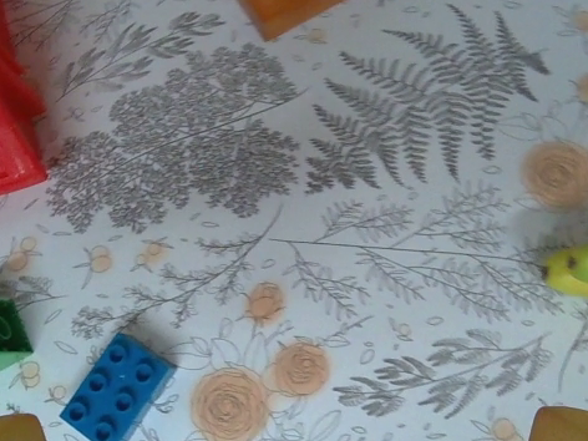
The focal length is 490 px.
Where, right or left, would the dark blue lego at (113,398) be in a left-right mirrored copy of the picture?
right
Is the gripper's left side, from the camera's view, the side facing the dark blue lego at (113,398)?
yes
